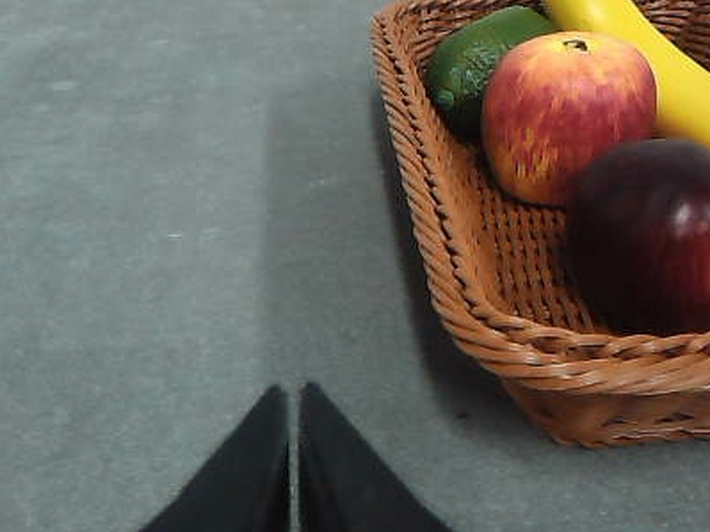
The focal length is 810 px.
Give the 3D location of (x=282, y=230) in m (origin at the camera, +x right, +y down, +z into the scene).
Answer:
(-0.034, -0.016, 0.370)

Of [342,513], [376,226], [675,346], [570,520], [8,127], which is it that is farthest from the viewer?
[8,127]

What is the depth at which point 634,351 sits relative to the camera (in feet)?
0.70

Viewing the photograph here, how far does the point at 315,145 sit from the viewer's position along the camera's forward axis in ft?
1.43

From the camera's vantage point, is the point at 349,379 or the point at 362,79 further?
the point at 362,79

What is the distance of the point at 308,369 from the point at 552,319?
91mm

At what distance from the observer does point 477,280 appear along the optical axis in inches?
9.51

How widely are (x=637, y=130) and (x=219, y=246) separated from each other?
18.1 centimetres

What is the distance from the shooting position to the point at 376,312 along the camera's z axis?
1.056 ft

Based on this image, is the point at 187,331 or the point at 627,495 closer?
the point at 627,495

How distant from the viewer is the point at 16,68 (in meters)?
0.54

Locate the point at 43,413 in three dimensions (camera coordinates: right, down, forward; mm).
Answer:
(-109, 52, 281)

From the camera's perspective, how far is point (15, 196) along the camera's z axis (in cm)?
39.9

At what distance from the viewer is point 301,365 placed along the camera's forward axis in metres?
0.30

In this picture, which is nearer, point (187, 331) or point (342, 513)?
point (342, 513)

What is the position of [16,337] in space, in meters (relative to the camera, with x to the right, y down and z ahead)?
(-0.133, 0.028, 0.313)

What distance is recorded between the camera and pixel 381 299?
12.90 inches

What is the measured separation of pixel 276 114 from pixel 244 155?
0.05 m

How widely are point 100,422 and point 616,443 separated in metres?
0.17

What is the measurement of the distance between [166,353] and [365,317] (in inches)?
3.07

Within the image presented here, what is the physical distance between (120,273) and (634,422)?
8.34 inches

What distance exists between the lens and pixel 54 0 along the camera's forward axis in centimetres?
66.5

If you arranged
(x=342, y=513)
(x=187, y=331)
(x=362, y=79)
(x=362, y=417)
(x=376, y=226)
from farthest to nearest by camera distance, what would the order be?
(x=362, y=79) > (x=376, y=226) > (x=187, y=331) > (x=362, y=417) > (x=342, y=513)
